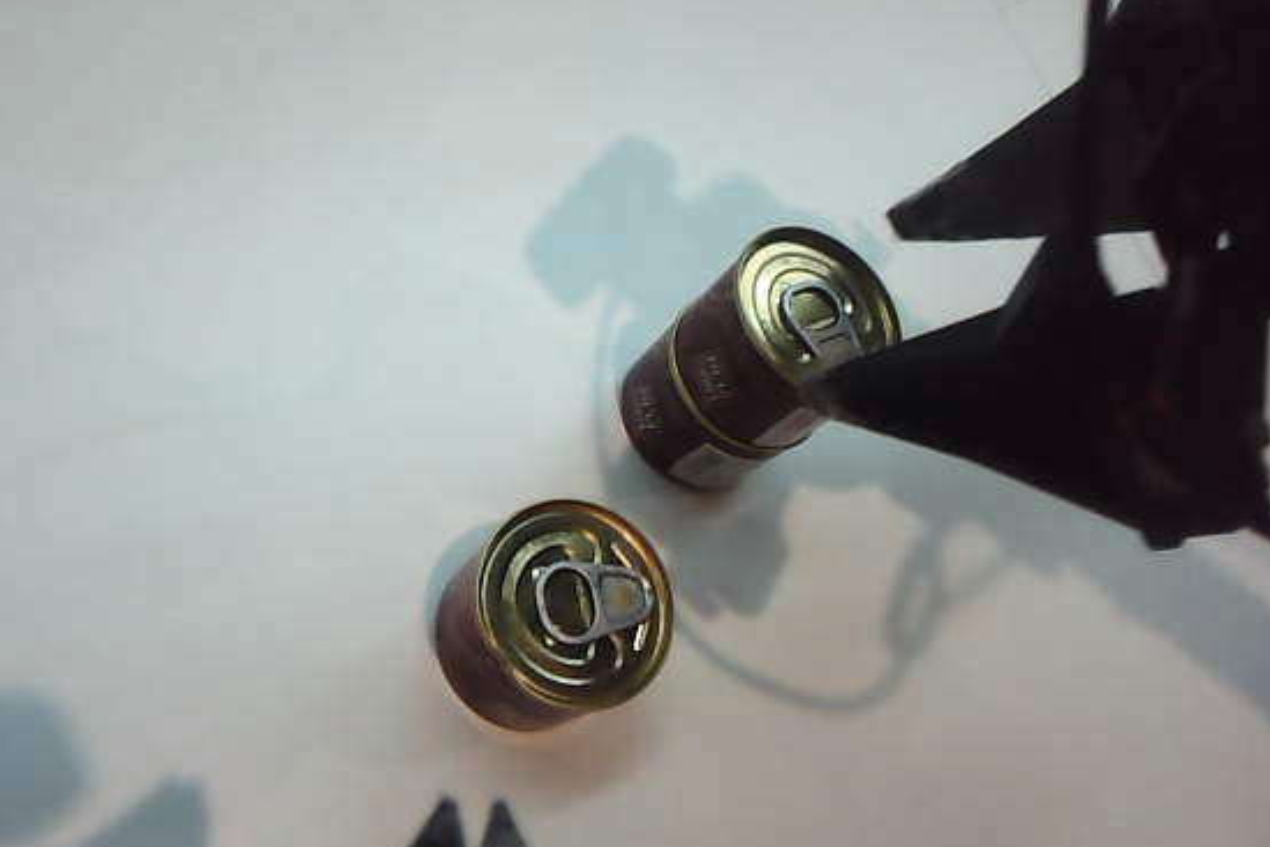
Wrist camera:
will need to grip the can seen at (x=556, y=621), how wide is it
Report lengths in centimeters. 6.2 cm.
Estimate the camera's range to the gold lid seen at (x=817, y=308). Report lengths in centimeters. 27.9 cm.
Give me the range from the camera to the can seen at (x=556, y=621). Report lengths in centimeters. 25.6 cm.
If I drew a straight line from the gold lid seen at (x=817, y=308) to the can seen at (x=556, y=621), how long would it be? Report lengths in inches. 4.2 in.
